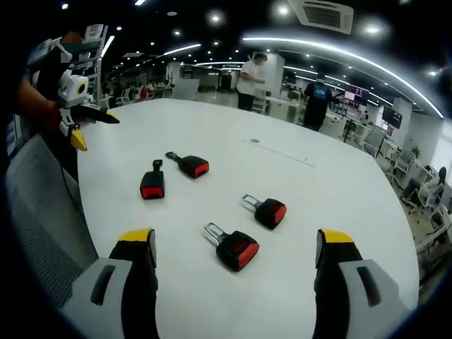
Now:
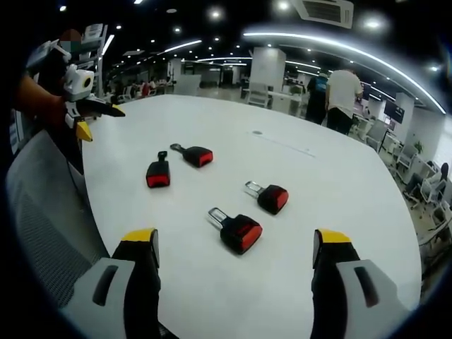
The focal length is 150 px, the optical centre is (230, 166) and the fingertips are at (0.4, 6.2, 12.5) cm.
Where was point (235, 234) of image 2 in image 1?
[231, 253]
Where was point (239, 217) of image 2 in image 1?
[236, 234]
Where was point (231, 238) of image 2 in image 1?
[227, 255]
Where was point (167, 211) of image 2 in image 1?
[161, 224]
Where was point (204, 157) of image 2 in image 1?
[200, 167]
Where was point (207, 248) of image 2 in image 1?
[203, 264]
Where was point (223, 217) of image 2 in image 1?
[219, 233]
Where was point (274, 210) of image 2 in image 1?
[271, 225]
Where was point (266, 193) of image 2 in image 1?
[264, 208]
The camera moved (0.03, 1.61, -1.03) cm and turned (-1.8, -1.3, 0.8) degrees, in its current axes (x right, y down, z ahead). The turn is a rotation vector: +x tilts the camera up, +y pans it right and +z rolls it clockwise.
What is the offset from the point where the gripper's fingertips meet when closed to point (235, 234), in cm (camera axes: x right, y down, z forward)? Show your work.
Match in image 1: (231, 253)
Lens distortion: too large to triangulate
Depth by eye ≈ 19.3 cm
Right of the camera ≈ 0.6 cm
Down from the camera ≈ 9.4 cm
Offset = (right, down, depth) - fingertips = (0.6, 9.4, 19.3) - (0.4, 6.2, 12.5) = (0.2, 3.2, 6.8) cm
Between the fingers? no
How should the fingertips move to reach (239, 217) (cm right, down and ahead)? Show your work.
Match in image 1: (236, 234)
Lens distortion: too large to triangulate
Depth by eye ≈ 22.0 cm
Right of the camera ≈ 1.4 cm
Down from the camera ≈ 7.8 cm
Offset = (right, down, depth) - fingertips = (1.4, 7.8, 22.0) - (0.4, 6.2, 12.5) = (1.0, 1.6, 9.5) cm
Between the fingers? no
